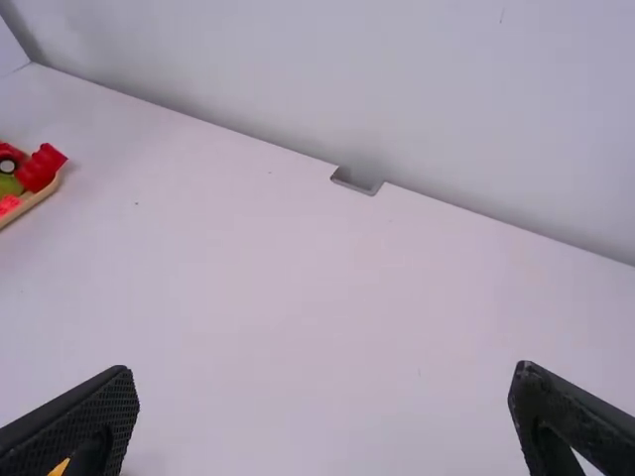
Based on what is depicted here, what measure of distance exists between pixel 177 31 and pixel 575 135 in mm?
505

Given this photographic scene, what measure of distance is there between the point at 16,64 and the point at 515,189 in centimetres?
91.5

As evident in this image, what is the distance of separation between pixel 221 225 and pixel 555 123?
0.359 m

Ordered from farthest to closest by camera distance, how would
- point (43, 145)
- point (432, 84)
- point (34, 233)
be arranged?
point (43, 145) → point (34, 233) → point (432, 84)

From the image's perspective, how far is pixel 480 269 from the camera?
399mm

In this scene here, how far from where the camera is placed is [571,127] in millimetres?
348

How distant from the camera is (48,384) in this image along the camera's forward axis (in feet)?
1.149

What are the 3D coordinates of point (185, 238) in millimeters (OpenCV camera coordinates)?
(-155, -5, 451)

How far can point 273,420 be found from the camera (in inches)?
12.56

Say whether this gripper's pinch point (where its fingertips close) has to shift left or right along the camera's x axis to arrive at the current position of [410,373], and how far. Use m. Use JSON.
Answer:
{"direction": "right", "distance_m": 0.079}

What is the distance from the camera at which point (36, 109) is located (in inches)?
25.96

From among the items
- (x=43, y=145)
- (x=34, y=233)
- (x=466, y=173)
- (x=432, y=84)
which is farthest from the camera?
(x=43, y=145)

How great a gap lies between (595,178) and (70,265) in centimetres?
55.6

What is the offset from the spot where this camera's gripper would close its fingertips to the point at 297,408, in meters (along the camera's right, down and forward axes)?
(-0.019, 0.103, 0.229)

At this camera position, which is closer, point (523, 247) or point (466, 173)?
point (523, 247)

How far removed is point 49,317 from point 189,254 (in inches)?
5.95

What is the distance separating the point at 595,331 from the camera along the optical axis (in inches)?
13.71

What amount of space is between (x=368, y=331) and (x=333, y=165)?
266 millimetres

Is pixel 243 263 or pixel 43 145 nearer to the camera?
pixel 243 263

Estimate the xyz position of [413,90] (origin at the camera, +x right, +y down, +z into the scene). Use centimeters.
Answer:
(9.9, -16.0, 40.7)

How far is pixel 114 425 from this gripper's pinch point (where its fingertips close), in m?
0.047

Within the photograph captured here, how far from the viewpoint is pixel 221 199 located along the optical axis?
489mm

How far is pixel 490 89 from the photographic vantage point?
0.363 metres

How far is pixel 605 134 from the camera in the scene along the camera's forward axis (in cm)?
33.7

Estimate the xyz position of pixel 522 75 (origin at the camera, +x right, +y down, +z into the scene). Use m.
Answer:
(0.180, -0.148, 0.341)

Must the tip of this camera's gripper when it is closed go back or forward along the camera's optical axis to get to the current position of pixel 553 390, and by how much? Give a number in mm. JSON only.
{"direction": "back", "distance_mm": 18}

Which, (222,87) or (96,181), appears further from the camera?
(222,87)
